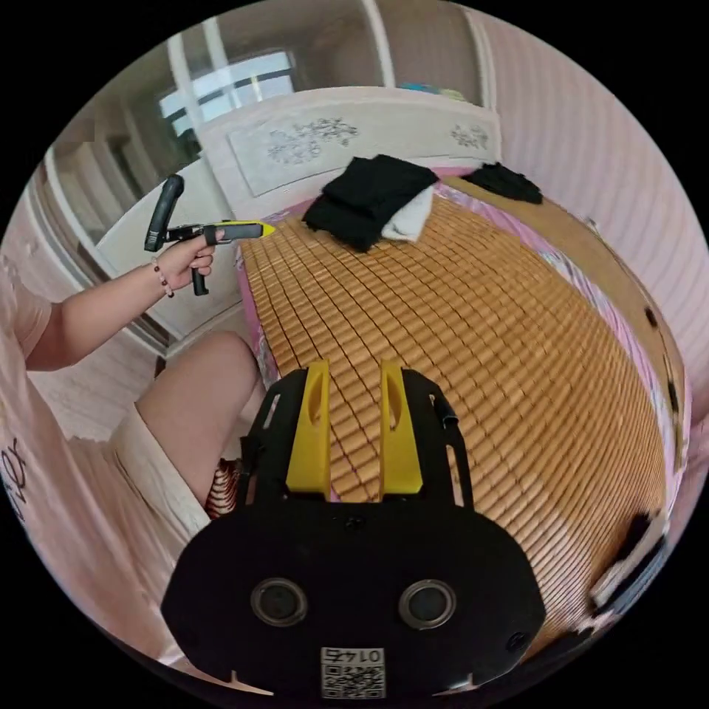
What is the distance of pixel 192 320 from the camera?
47.54 inches

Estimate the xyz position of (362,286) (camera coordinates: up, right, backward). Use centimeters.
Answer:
(19.0, 1.2, -49.7)

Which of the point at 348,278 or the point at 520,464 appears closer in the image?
the point at 520,464

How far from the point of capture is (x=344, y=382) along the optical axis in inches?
15.21

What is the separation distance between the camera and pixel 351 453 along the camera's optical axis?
32.5cm

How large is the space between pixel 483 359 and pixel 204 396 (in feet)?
1.836

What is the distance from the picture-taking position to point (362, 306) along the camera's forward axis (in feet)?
1.531

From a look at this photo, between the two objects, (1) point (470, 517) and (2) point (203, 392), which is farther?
(2) point (203, 392)

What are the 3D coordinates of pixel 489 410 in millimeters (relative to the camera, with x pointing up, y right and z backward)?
(-89, 243, -330)

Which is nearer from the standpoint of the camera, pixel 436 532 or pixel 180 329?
pixel 436 532

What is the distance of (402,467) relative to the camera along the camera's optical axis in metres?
0.064

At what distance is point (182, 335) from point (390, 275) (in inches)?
63.16

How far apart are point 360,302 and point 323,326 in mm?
104

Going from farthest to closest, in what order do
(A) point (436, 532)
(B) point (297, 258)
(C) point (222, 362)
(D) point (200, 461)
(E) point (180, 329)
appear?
(E) point (180, 329) > (B) point (297, 258) > (C) point (222, 362) > (D) point (200, 461) > (A) point (436, 532)

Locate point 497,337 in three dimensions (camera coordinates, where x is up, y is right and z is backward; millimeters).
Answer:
(56, 311, -396)

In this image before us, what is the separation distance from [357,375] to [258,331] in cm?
28.7

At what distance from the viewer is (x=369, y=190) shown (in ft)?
1.655

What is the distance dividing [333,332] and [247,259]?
52.1 centimetres

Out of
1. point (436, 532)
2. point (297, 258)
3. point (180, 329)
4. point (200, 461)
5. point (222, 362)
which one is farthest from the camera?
point (180, 329)

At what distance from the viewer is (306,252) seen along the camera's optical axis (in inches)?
23.87

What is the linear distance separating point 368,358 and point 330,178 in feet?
3.295

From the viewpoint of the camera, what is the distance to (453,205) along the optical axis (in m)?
0.700

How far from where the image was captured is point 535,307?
0.421 metres
